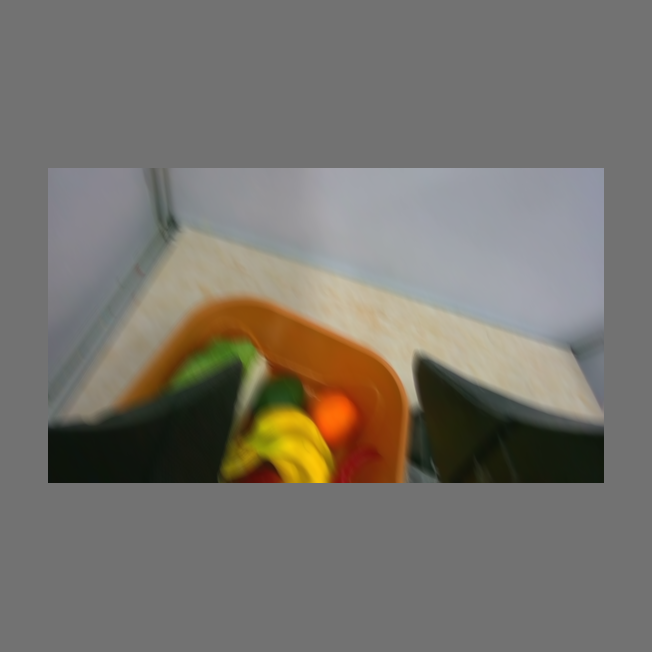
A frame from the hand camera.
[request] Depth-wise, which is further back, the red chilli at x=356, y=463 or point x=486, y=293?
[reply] point x=486, y=293
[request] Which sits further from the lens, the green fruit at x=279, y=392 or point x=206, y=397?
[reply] the green fruit at x=279, y=392
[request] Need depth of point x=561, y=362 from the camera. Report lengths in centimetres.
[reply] around 79.2 cm
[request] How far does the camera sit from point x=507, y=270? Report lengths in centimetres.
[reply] around 66.8 cm
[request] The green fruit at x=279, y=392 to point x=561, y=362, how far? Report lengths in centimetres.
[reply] around 83.3 cm
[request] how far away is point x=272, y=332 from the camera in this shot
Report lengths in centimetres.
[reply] around 37.7 cm
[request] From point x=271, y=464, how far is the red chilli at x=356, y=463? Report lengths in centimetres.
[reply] around 10.7 cm
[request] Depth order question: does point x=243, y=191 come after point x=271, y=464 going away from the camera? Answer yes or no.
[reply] yes
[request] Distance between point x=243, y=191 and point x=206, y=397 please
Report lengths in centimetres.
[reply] around 56.3 cm
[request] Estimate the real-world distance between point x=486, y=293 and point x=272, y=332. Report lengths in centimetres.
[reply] around 60.5 cm
